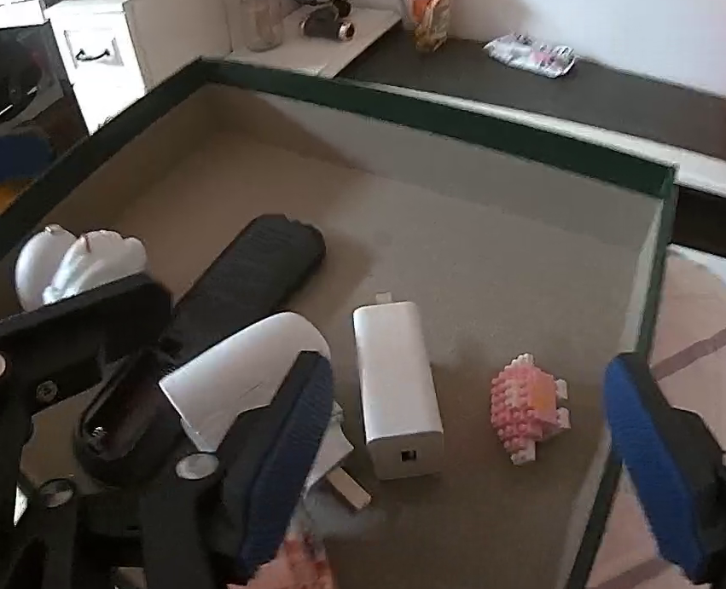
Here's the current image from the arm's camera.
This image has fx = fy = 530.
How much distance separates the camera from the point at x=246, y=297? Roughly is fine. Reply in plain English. From the viewpoint of this photo, the point at x=246, y=297 is 0.22 m away.
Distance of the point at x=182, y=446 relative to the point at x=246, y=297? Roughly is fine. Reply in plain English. The actual distance between the point at x=246, y=297 and the point at x=182, y=446 is close to 0.07 m.
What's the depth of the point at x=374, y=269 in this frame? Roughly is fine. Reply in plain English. The point at x=374, y=269 lies at roughly 0.25 m from the camera.
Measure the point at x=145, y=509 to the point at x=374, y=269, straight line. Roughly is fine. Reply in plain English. A straight line from the point at x=145, y=509 to the point at x=374, y=269 would be 0.18 m long.
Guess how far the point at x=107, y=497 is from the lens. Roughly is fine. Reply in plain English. Looking through the camera, the point at x=107, y=497 is about 0.08 m away.
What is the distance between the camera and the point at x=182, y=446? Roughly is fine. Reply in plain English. Measured from the camera, the point at x=182, y=446 is 0.19 m away.
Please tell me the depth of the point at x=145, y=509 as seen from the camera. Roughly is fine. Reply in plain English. Seen from the camera, the point at x=145, y=509 lies at a depth of 0.07 m.
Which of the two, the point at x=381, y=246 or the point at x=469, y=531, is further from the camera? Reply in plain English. Between the point at x=469, y=531 and the point at x=381, y=246, the one that lies farther from the camera is the point at x=381, y=246.
